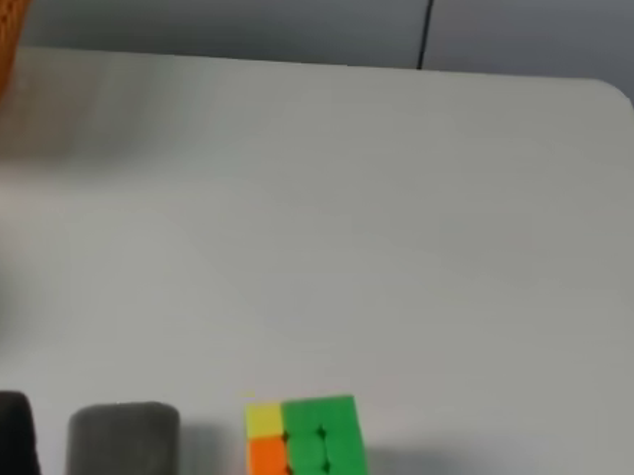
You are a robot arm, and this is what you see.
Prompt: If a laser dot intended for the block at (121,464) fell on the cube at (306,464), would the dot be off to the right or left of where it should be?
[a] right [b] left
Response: a

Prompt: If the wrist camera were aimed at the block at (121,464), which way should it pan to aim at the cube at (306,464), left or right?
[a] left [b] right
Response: b

